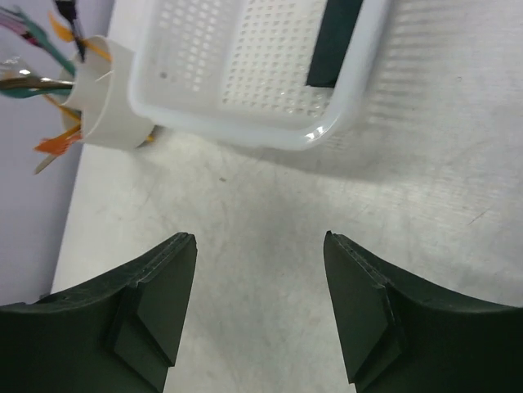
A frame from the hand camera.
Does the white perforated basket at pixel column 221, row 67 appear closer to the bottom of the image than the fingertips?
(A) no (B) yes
(A) no
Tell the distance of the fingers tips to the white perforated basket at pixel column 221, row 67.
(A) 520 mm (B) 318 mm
(B) 318 mm
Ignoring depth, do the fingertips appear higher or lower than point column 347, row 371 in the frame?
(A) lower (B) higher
(B) higher
